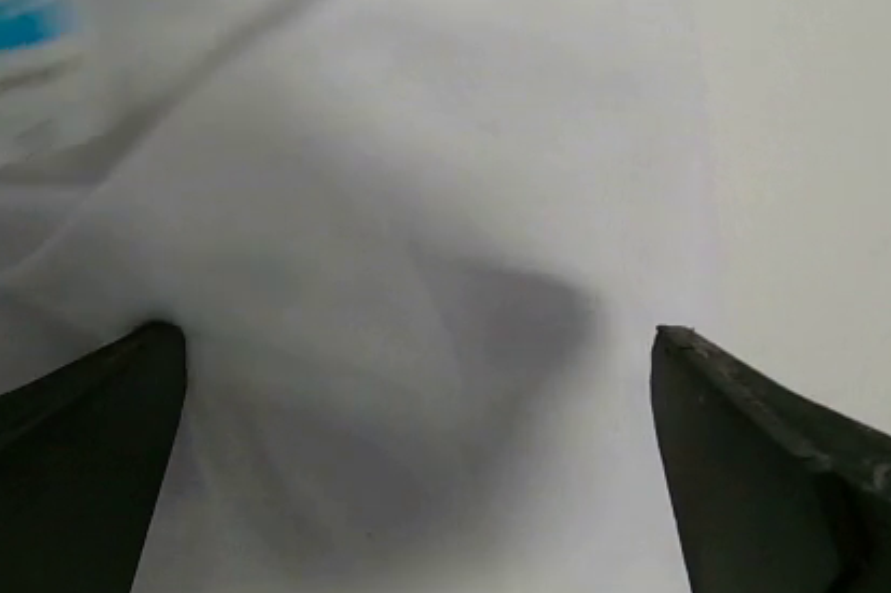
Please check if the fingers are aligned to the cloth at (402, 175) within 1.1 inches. Yes
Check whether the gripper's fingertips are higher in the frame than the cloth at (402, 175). No.
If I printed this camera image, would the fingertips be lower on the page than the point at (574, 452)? No.
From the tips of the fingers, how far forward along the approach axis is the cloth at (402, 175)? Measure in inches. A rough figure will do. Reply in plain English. 1 inch in the pointing direction.
